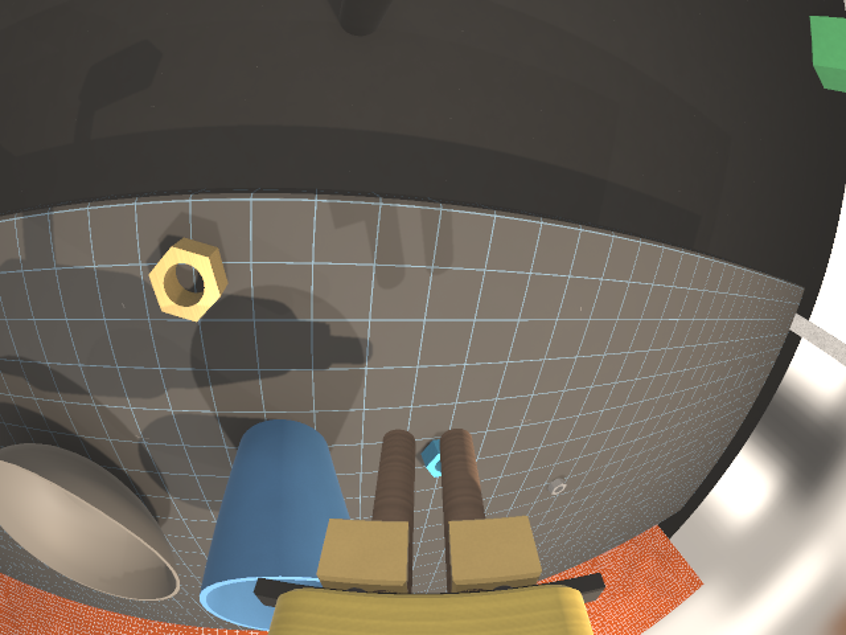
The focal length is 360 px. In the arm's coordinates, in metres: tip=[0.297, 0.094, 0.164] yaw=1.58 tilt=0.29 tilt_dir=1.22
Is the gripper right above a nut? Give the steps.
Nut: at (176, 293)
Where the gripper would land: (392, 352)
Error right in the image ~ -0.104 m
Error up in the image ~ 0.055 m
Image right, in the arm's axes = (cos(yaw), sin(yaw)) = (cos(1.58), sin(1.58)) = (-0.009, 1.000)
Image up, in the arm's axes = (-sin(yaw), cos(yaw)) = (-1.000, -0.009)
Move = error right * image right + error up * image up = -0.104 * (-0.009, 1.000) + 0.055 * (-1.000, -0.009) = (-0.054, -0.104) m
Target = tip + move = (0.297, 0.094) + (-0.054, -0.104) = (0.243, -0.010) m
Distance to move = sqrt((-0.054)**2 + (-0.104)**2) = 0.117 m
Lined up (within 0.02 m)? 0.117 >= 0.02, so no
